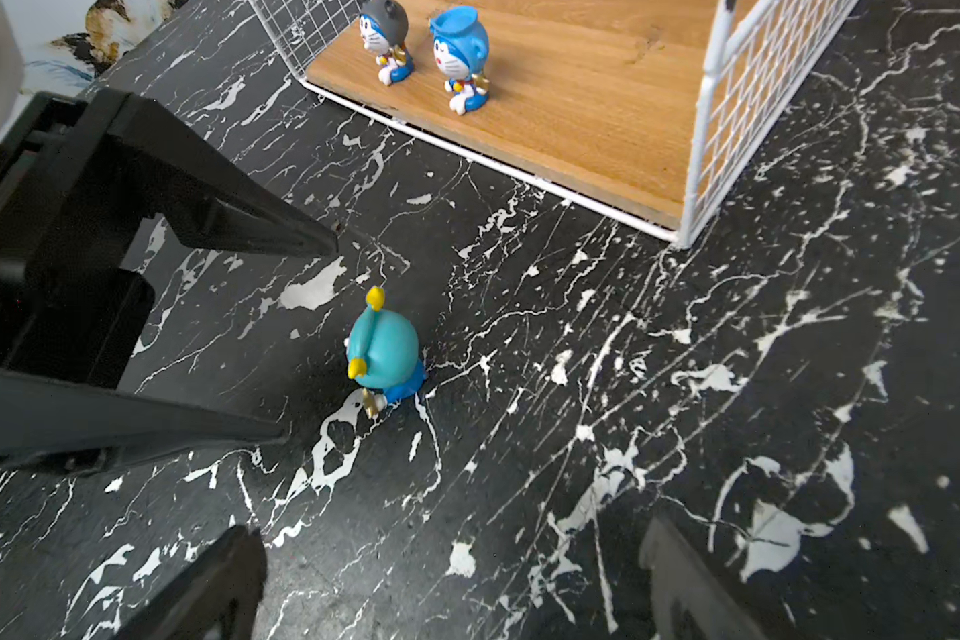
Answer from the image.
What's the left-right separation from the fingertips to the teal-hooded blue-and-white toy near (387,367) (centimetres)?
About 2.6 centimetres to the left, I think.
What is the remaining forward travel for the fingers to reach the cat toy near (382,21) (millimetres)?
234 millimetres more.
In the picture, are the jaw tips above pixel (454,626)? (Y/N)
Y.
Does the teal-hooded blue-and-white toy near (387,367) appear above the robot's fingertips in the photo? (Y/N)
Y.
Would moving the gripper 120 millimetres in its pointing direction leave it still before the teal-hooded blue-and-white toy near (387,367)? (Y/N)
N
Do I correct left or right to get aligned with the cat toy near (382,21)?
From what I can see, left.
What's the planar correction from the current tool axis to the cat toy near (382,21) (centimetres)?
The gripper should go 4.5 centimetres to the left and 10.1 centimetres up.
